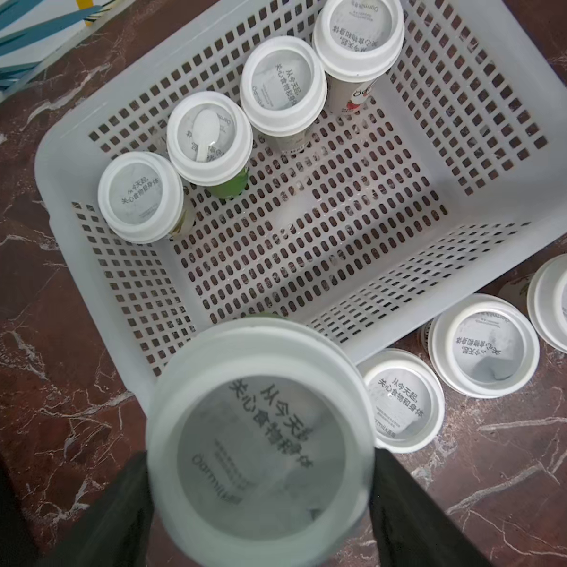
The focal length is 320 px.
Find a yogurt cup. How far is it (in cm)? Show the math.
Pixel: (283, 81)
Edge pixels: (241, 77), (321, 109)
Size in pixels = √((321 - 241)² + (109 - 77)²) = 86 px
Physical size ≈ 6.9 cm
Depth = focal length × physical size / size in pixels = 320 × 6.9 / 86 = 25.7 cm
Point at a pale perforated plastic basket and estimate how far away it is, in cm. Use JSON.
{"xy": [428, 190], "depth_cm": 31.1}
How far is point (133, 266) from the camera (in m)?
0.29
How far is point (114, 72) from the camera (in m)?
0.37
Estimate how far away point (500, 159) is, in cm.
25.2
